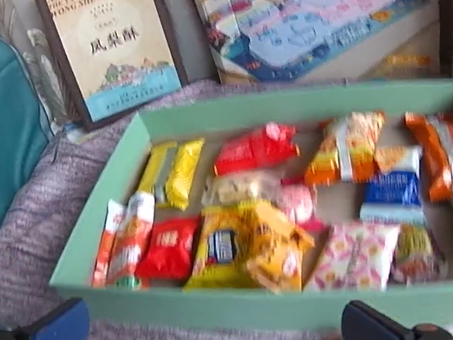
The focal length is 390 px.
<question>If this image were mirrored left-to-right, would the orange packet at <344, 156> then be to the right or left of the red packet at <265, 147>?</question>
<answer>left</answer>
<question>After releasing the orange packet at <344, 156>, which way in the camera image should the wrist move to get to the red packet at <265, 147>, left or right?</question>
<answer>left</answer>
